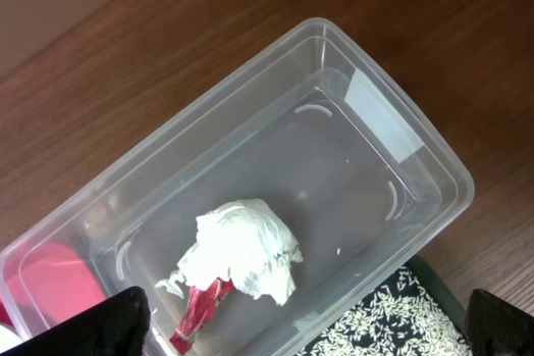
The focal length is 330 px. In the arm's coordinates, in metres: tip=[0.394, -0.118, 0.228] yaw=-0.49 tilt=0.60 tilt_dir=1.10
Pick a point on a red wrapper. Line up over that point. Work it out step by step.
Red wrapper: pixel (204, 300)
Where the gripper would land: (311, 259)
Error right in the picture ≈ -0.096 m
Error up in the picture ≈ -0.037 m
Picture right, in the arm's axes = (cos(yaw), sin(yaw)) = (cos(-0.49), sin(-0.49)) = (0.882, -0.471)
Picture up, in the arm's axes = (-sin(yaw), cos(yaw)) = (0.471, 0.882)
Move = error right × picture right + error up × picture up = -0.096 × (0.882, -0.471) + (-0.037) × (0.471, 0.882) = (-0.102, 0.013) m
Target = tip + move = (0.394, -0.118) + (-0.102, 0.013) = (0.292, -0.105) m
Length of the move = √((-0.102)² + 0.013²) = 0.103 m
Lined up before moving (within 0.02 m)? 0.103 ≥ 0.02, so no
